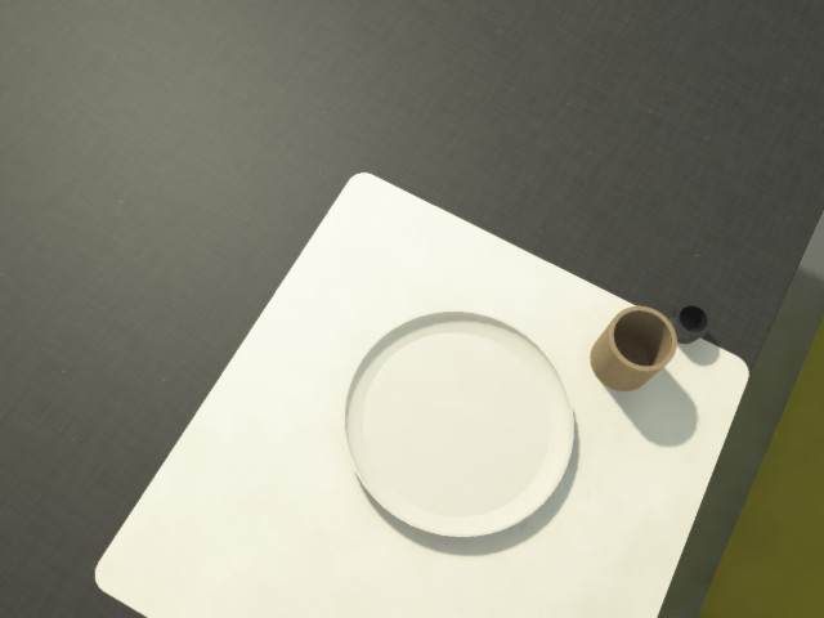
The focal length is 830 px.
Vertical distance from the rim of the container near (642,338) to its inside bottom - 6 centimeters
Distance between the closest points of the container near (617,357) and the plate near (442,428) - 4 centimeters
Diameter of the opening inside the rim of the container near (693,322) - 3 centimeters
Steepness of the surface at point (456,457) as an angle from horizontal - 0 deg
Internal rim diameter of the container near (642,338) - 5 centimeters
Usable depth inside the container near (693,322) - 2 centimeters
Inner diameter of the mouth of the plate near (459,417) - 21 centimeters
